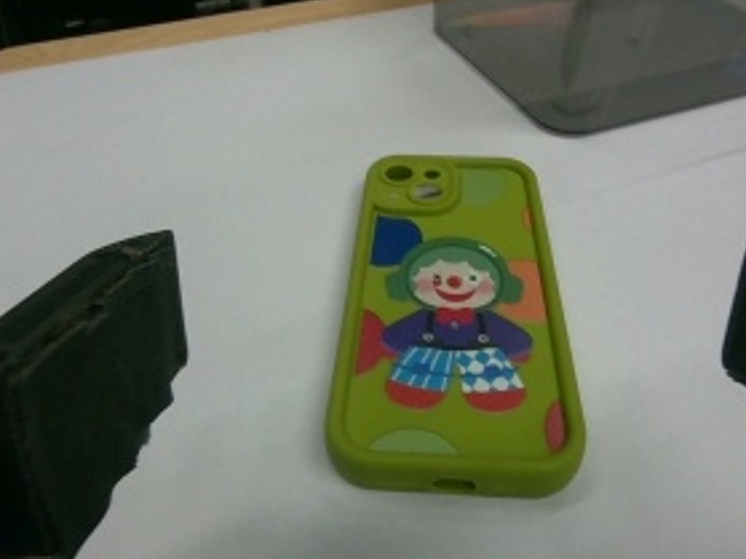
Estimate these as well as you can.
<question>What is the Euclidean distance between the box at (627, 20) and the phone at (453, 413)?
Options: 20 cm | 10 cm</question>
<answer>20 cm</answer>
<question>Looking at the phone, how wide is it?
Options: 7 cm | 5 cm</question>
<answer>7 cm</answer>
<question>distance from camera to the phone?
Options: 89 cm | 17 cm | 51 cm | 30 cm</question>
<answer>17 cm</answer>
